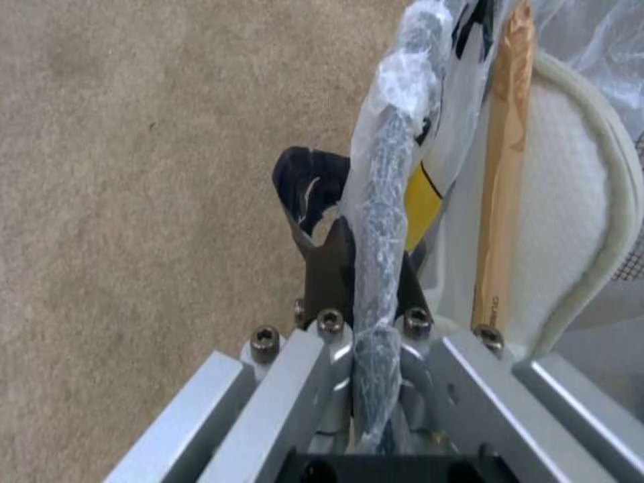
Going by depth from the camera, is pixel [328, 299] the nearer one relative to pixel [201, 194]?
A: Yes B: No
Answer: A
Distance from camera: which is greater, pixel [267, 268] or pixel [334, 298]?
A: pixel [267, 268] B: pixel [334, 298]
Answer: A
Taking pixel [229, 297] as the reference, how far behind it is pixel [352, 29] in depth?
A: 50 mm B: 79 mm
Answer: B
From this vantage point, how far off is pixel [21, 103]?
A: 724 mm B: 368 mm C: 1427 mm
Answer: B
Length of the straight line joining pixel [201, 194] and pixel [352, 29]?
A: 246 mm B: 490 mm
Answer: A
